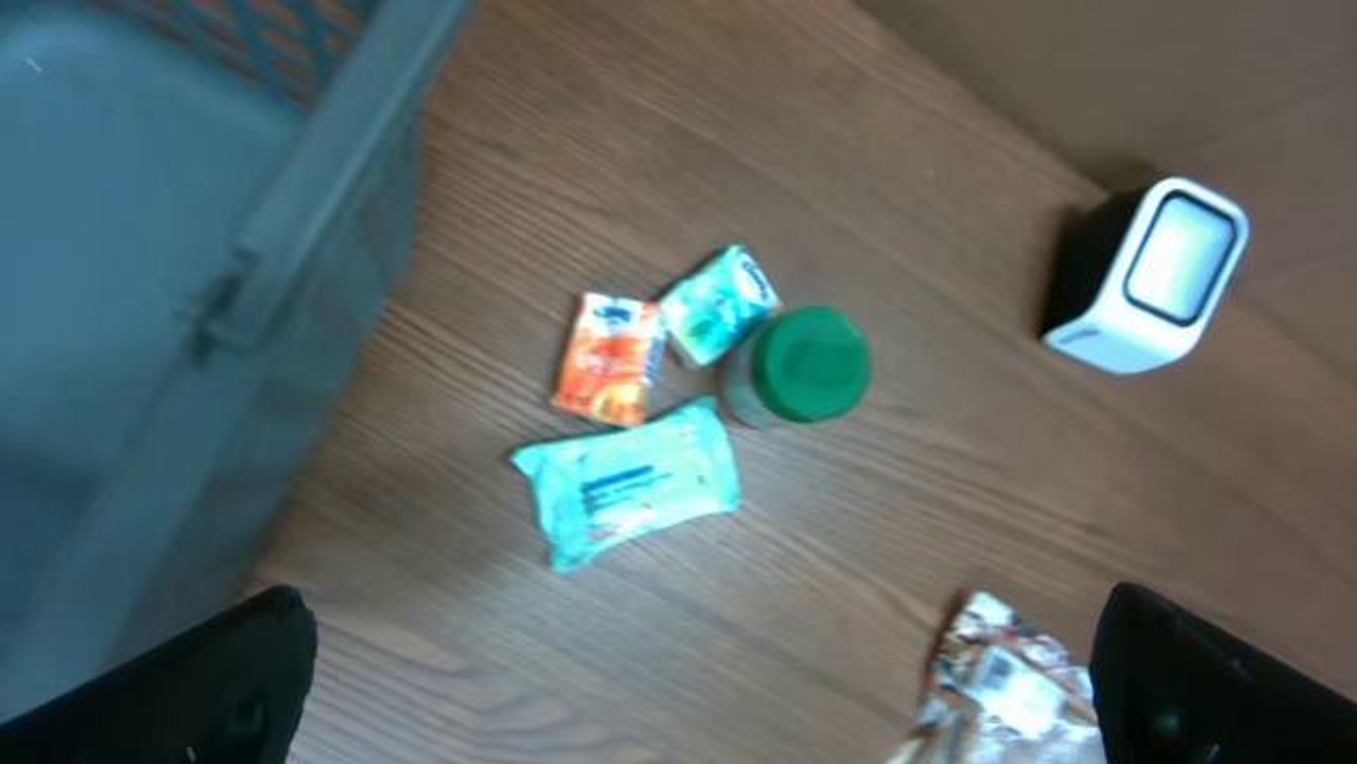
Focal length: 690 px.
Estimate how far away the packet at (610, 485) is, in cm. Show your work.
Physical size ≈ 12.6 cm
Opposite edges: (540, 511), (729, 442)
Apparent size = √((729 − 540)² + (511 − 442)²) = 201 px
Distance = focal length × physical size ÷ apparent size = 690 × 12.6 ÷ 201 = 43.3 cm
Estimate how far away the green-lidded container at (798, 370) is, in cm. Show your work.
Physical size ≈ 6.3 cm
Opposite edges: (788, 312), (802, 423)
Apparent size = √((802 − 788)² + (423 − 312)²) = 112 px
Distance = focal length × physical size ÷ apparent size = 690 × 6.3 ÷ 112 = 38.8 cm
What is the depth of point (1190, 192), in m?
0.478
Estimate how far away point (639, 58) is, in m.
0.472
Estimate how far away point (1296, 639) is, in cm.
56.9
